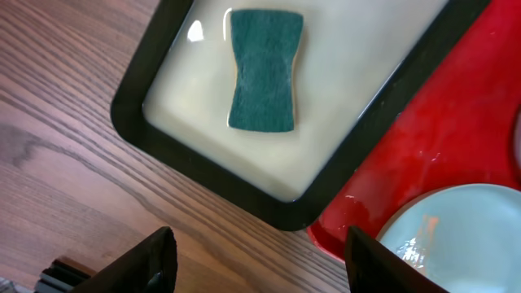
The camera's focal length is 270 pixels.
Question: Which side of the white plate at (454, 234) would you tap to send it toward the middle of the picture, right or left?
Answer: Right.

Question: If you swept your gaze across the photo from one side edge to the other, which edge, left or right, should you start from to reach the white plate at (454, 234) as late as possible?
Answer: Left.

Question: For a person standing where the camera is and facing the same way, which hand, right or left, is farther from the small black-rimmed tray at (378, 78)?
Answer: Left.

